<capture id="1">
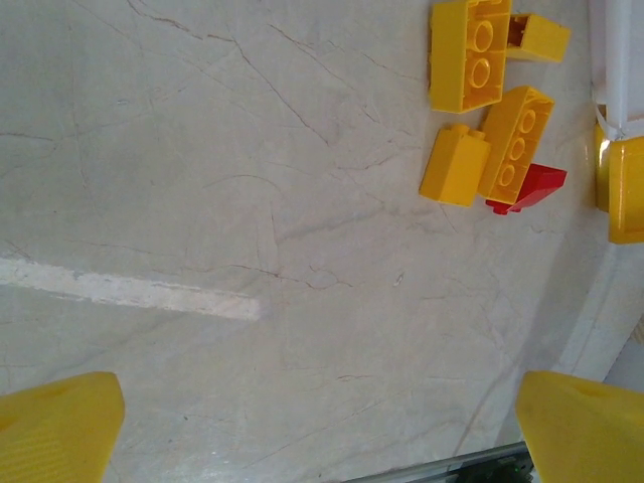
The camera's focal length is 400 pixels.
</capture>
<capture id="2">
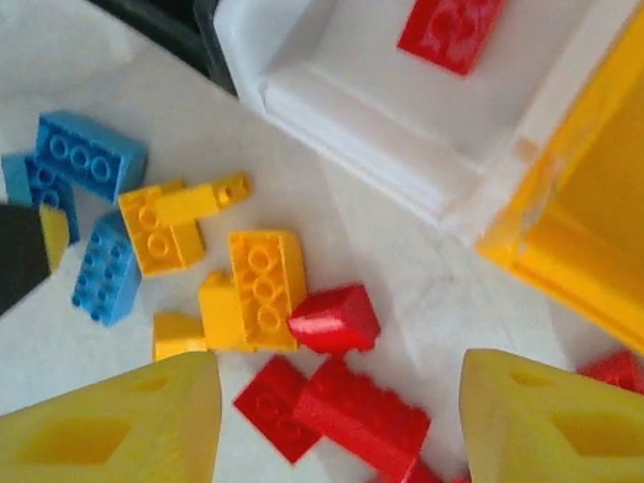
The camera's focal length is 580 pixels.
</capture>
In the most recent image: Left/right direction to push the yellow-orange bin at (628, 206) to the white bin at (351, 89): left.
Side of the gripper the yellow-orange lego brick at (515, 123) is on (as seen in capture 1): right
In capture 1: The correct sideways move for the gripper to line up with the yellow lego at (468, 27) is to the right.
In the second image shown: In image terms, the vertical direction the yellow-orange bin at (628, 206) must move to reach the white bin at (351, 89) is up.
